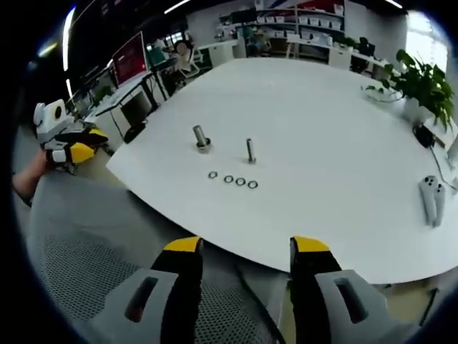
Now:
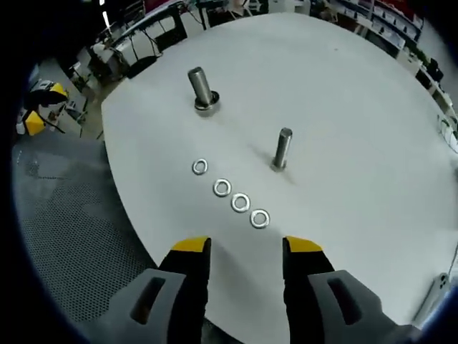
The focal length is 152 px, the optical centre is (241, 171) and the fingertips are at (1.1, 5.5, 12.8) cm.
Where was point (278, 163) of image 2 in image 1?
[251, 159]
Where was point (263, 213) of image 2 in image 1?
[252, 182]
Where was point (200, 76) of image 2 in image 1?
[199, 130]
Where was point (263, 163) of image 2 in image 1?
[244, 163]
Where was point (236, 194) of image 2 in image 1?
[236, 178]
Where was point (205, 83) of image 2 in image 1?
[202, 133]
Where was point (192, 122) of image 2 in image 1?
[198, 158]
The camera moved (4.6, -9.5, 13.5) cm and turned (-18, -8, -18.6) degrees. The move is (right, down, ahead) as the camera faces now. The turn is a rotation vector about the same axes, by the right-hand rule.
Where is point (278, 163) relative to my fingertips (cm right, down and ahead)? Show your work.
In image 1: (251, 159)
Lens distortion: small
Corrected for the turn = (251, 159) rotated by (18, 8, 18.6) degrees = (286, 116)
Shift in y = 116 - 163 = -47 px
Pixels from centre = 116 - 171 = -55 px
Depth = (focal length * move down - pixels from centre * move ahead) / shift = (152 * (-9.5) - (-55) * 13.5) / (-47) = (-1444 - (-742.5)) / (-47) = -701.5 / (-47) = 14.9 cm
Right of the camera = (x - centre x) * depth / focal length = (278 - 241) * 14.9 / 152 = 3.6 cm
Down from the camera = (y - centre y) * depth / focal length = (163 - 171) * 14.9 / 152 = -0.8 cm
Offset = (right, down, depth) - fingertips = (3.6, -0.8, 14.9) - (1.1, 5.5, 12.8) = (2.5, -6.3, 2.1) cm
Would the fingertips close on that exact spot? no
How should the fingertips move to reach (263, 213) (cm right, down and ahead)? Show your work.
In image 1: (252, 182)
Lens distortion: small
Corrected for the turn = (252, 182) rotated by (18, 8, 18.6) degrees = (278, 141)
Shift in y = 141 - 213 = -72 px
Pixels from centre = 141 - 171 = -30 px
Depth = (focal length * move down - pixels from centre * move ahead) / shift = (152 * (-9.5) - (-30) * 13.5) / (-72) = (-1444 - (-405)) / (-72) = -1039 / (-72) = 14.4 cm
Right of the camera ~ 2.2 cm
Down from the camera ~ 4.1 cm
Offset = (right, down, depth) - fingertips = (2.2, 4.1, 14.4) - (1.1, 5.5, 12.8) = (1.1, -1.4, 1.6) cm
Would the fingertips close on that exact spot? no
